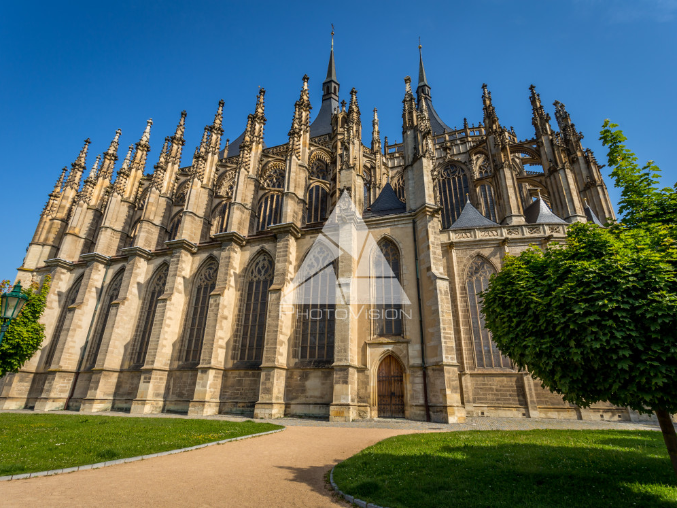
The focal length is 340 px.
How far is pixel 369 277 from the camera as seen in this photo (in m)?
16.6

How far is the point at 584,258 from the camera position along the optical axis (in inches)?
222

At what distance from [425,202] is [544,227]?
6.15 metres

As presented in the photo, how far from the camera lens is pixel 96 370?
61.1 feet

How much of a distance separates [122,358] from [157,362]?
142 inches

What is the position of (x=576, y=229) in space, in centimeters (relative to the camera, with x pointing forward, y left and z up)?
(639, -456, 47)

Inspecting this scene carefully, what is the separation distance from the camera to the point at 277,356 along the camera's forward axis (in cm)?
1550

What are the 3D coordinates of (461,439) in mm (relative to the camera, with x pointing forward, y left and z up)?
(8213, -3023, -4533)

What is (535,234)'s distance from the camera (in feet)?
54.7

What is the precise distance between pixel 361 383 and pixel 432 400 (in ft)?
10.0

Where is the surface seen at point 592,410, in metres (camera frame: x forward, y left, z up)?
(13.64, -10.40, -6.39)

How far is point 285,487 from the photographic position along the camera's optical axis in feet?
17.2

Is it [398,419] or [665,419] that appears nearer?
[665,419]

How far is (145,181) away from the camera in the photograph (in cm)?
3032

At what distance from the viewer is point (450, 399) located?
42.5ft

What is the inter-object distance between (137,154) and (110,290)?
38.5ft

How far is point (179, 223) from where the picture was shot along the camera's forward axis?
2634 centimetres

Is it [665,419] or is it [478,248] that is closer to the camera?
[665,419]

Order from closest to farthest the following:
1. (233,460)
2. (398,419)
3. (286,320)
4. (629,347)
(629,347) < (233,460) < (398,419) < (286,320)

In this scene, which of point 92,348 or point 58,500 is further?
point 92,348

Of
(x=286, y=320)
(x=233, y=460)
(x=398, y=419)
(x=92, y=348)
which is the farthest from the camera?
(x=92, y=348)

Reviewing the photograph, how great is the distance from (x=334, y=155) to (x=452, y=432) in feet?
62.8

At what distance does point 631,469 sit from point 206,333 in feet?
53.4
